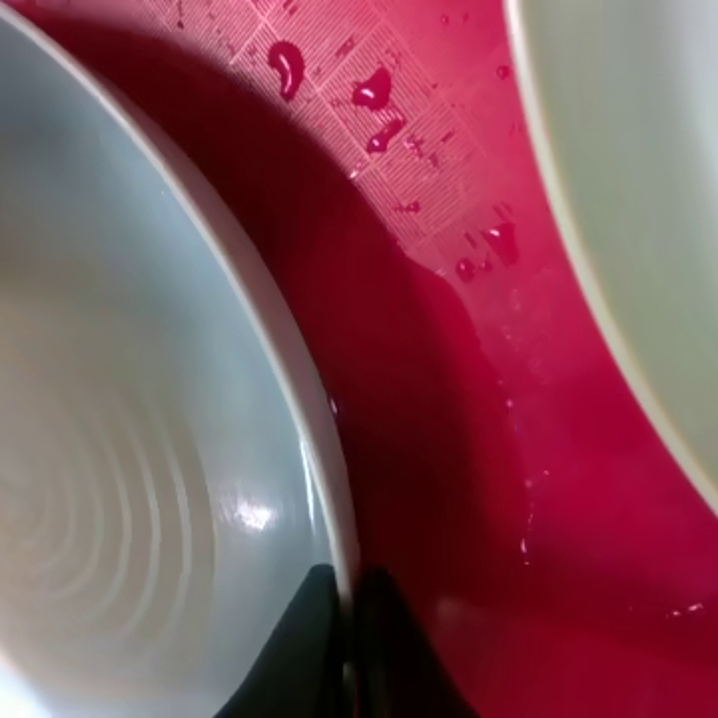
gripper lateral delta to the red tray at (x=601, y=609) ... 3.6 cm to the right
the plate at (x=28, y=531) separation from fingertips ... 7.5 cm
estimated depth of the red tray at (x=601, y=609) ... 9.1 cm
